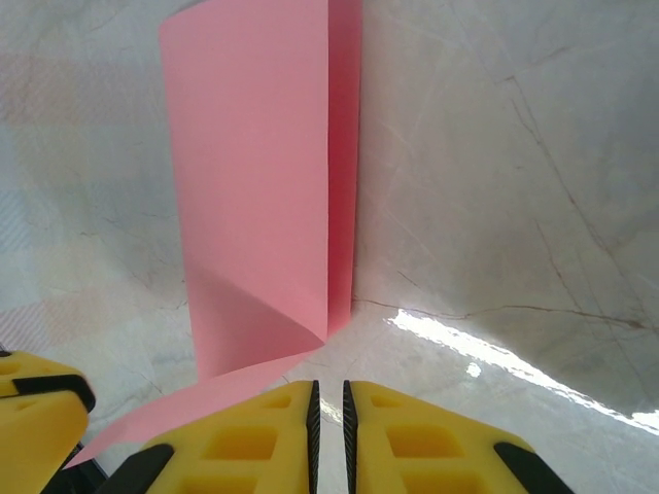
| axial distance tip to the salmon-pink paper sheet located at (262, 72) | 72mm |
| the salmon-pink paper sheet lateral displacement from the jaws | 22mm left |
| the salmon-pink paper sheet offset above or below gripper aim (wrist camera) | 66mm up |
